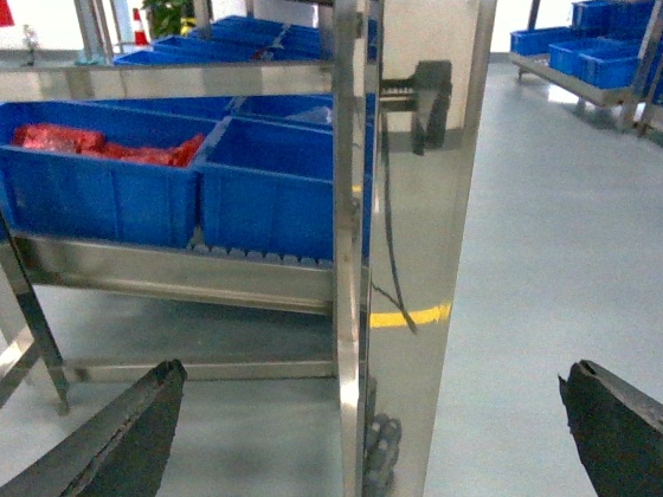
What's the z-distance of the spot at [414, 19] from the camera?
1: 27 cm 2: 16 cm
2
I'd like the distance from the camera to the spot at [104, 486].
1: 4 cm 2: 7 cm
2
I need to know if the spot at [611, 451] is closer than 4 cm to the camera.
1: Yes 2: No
2
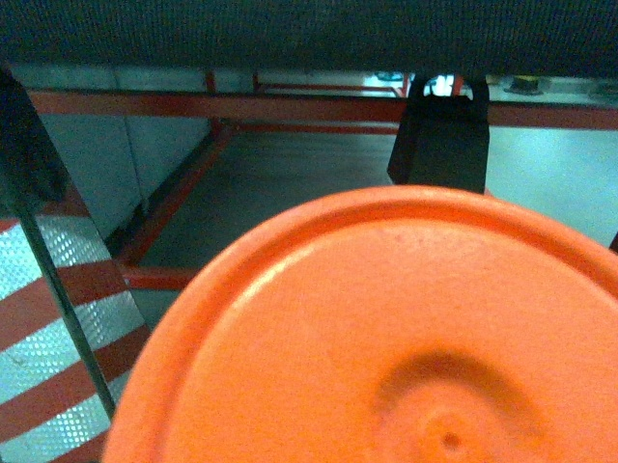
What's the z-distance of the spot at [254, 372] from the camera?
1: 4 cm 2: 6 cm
2
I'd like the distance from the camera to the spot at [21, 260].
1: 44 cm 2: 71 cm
1
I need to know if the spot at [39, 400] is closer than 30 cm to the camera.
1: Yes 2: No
2
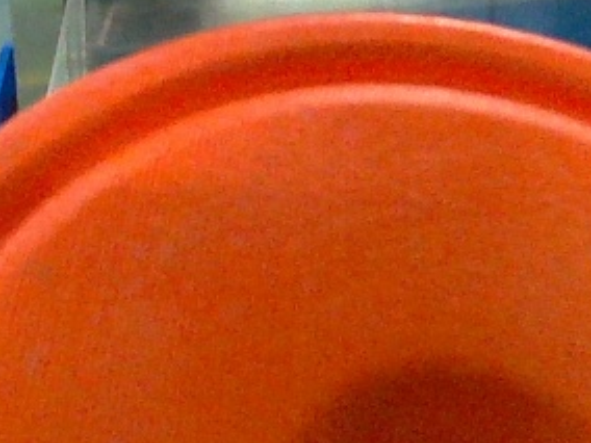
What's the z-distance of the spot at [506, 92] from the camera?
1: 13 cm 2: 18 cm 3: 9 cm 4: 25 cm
3
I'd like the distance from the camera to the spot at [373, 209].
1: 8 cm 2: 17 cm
1
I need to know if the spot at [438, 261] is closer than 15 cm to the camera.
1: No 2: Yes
2
